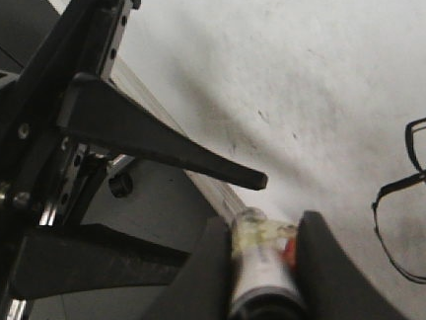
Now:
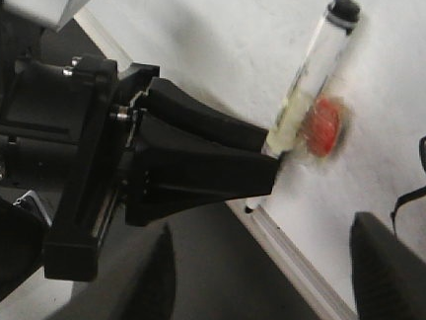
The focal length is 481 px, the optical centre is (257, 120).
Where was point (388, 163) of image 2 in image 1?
[370, 150]
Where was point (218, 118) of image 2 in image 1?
moved
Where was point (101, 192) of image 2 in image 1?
moved
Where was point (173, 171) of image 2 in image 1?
moved
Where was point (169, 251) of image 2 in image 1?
on the gripper
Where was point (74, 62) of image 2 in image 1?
moved
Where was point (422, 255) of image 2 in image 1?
[405, 250]
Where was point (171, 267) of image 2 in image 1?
on the gripper
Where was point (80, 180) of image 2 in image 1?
moved
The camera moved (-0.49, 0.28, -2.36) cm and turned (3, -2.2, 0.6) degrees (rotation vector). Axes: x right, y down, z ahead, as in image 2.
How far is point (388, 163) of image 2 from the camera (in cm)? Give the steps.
Match in image 1: (370, 150)
Lens distortion: small
Without the rotation = (370, 150) rotated by (-3, 2.2, -0.6) degrees = (391, 175)
Shift in y = 175 - 163 = 12 px
Pixels from centre = 175 - 120 = 55 px
Depth = (focal length · move down - pixels from centre · move ahead) / shift = (481 · 0.28 - 55 · (-2.36)) / 12 = (134.68 - (-129.8)) / 12 = 264.48 / 12 = 22.0 cm
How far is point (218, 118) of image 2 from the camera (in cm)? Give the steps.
Match in image 1: it moved, so can't triangulate
Depth by eye ≈ 24.4 cm
